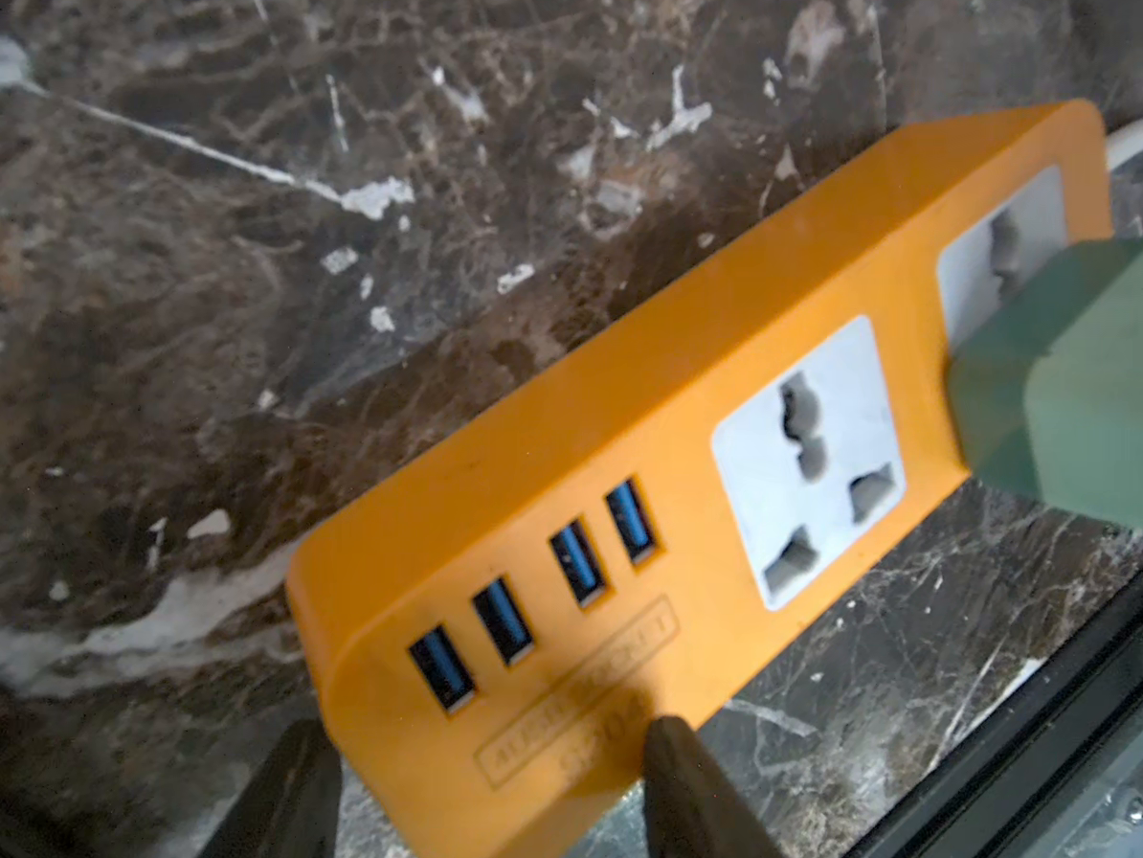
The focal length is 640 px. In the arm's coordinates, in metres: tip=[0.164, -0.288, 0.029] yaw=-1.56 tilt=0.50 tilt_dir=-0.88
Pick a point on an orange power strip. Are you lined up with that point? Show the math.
Orange power strip: at (563, 585)
Spot straight below the gripper: (482, 755)
Error right in the picture ≈ 0.008 m
Error up in the picture ≈ 0.028 m
Picture right, in the arm's axes = (cos(yaw), sin(yaw)) = (cos(-1.56), sin(-1.56)) = (0.011, -1.000)
Picture up, in the arm's axes = (-sin(yaw), cos(yaw)) = (1.000, 0.011)
Move = error right × picture right + error up × picture up = 0.008 × (0.011, -1.000) + 0.028 × (1.000, 0.011) = (0.028, -0.008) m
New position = tip + move = (0.164, -0.288) + (0.028, -0.008) = (0.192, -0.296) m
Length of the move = √(0.028² + (-0.008)²) = 0.029 m
Lined up (within 0.02 m)? 0.029 ≥ 0.02, so no
